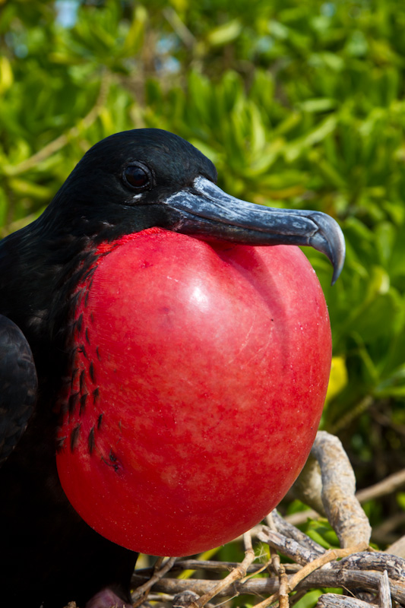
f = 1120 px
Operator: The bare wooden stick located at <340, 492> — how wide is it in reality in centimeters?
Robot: 2.0 centimetres
